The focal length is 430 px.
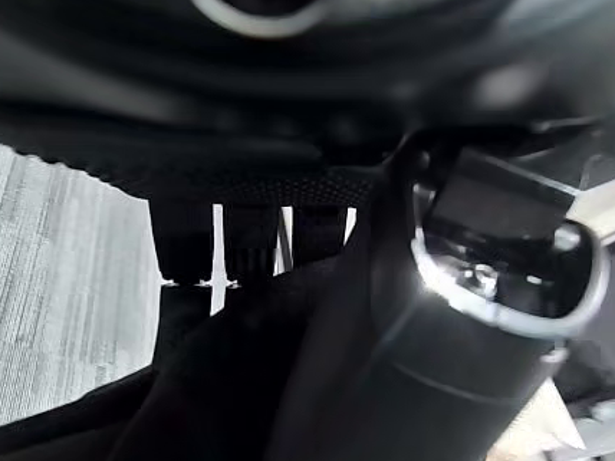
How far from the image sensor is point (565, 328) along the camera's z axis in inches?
2.06

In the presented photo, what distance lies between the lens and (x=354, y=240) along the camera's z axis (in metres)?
0.061

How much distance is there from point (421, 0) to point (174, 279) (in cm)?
10.7

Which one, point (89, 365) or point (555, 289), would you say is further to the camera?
point (89, 365)

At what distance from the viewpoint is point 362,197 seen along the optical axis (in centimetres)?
7.6

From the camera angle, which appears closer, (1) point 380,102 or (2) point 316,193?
(1) point 380,102

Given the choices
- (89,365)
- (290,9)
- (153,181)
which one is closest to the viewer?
(290,9)

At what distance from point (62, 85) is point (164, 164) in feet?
0.053

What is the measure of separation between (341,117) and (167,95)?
2.1 cm

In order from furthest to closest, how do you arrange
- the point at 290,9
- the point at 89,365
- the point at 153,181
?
the point at 89,365
the point at 153,181
the point at 290,9

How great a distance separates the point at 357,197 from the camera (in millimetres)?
77

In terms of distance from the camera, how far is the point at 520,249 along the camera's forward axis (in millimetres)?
58

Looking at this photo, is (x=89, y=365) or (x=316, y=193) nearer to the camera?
(x=316, y=193)

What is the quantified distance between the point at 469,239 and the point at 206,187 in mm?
44

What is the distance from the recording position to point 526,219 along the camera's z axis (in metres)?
0.058

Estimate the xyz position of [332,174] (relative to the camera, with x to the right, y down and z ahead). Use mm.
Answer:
(4, -8, 68)

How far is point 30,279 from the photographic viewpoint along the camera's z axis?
0.721 m

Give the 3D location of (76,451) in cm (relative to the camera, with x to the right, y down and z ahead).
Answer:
(-4.5, 4.3, 7.9)

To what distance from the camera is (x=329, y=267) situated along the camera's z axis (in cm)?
9.0

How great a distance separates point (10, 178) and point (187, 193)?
877 millimetres

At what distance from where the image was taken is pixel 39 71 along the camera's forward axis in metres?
0.052

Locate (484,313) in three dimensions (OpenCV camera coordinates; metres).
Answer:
(0.021, 0.010, 0.050)

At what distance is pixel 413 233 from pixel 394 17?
23 mm
